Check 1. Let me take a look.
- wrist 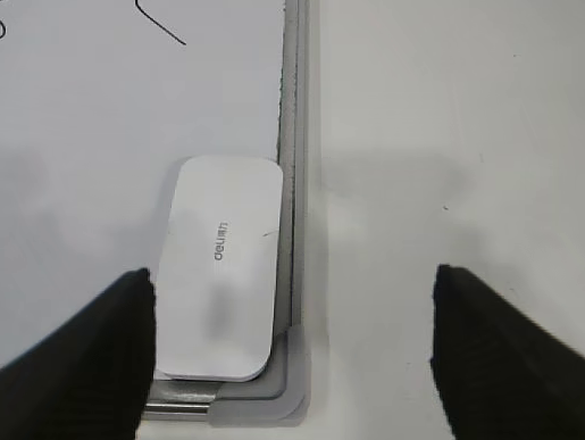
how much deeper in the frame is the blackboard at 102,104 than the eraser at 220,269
It's 10.1 cm farther away.
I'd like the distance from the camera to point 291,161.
It's about 37.7 cm away.
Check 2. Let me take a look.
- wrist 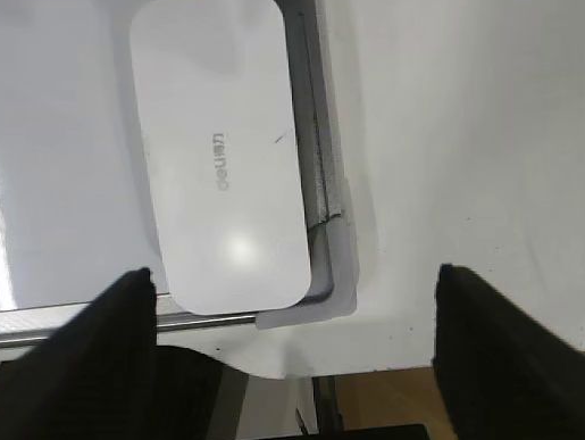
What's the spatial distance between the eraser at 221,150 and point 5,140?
~11.3 cm
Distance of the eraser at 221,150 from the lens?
Roughly 22.2 cm.
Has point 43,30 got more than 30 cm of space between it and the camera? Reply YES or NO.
NO
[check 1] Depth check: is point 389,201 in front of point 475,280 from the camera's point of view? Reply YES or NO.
NO
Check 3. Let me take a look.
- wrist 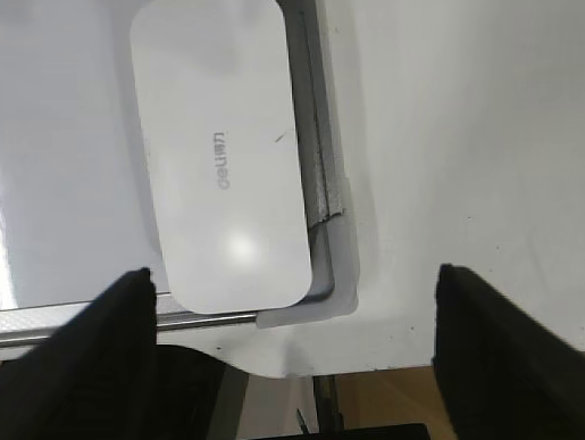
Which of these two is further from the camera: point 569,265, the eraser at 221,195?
Farther: point 569,265
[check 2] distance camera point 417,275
It's 27.6 cm away.
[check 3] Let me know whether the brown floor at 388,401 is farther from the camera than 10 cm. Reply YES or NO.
YES
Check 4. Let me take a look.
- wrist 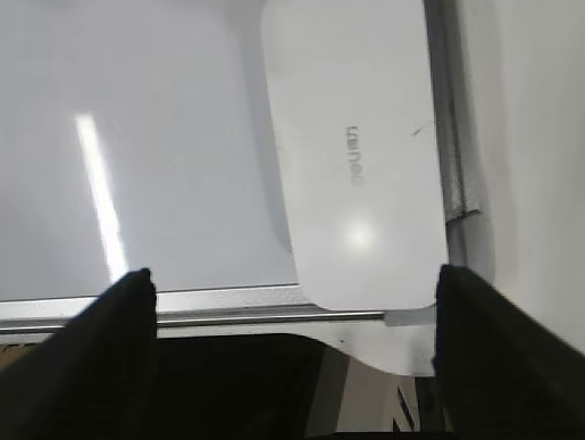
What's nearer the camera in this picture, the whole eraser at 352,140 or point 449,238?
Looks like the whole eraser at 352,140.
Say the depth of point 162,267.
28.3 cm.
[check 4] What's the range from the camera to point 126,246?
It's roughly 28.4 cm from the lens.
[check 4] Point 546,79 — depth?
Somewhere near 22.9 cm.
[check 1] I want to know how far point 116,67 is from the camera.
Depth: 41.6 cm.
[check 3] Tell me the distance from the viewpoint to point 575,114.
The camera is 25.4 cm from point 575,114.
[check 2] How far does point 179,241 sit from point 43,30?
Estimated: 11.5 cm.
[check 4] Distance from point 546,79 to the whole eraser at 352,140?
Somewhere around 9.0 cm.
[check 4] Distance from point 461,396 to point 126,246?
About 21.2 cm.
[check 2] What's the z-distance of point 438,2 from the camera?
Roughly 24.5 cm from the viewpoint.
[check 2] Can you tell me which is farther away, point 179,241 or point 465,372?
Point 179,241, by depth.
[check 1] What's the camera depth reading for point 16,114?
I'd estimate 39.0 cm.
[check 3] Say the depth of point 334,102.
Depth: 25.7 cm.
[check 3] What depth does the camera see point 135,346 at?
Looks like 10.8 cm.
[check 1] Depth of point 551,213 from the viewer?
It's 37.3 cm away.
